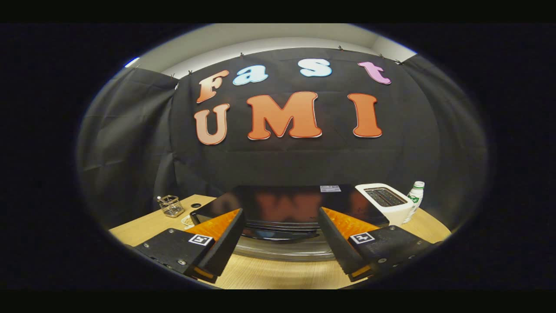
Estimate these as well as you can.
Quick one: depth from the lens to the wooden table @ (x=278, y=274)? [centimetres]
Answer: Estimated at 20.4 centimetres.
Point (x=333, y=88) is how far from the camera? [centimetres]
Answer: Depth: 44.3 centimetres.
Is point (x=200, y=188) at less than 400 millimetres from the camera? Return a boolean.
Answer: false
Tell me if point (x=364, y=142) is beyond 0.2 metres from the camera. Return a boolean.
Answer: true
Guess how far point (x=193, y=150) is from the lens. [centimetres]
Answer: Its depth is about 79.4 centimetres.
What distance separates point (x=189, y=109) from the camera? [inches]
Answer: Around 27.8 inches.
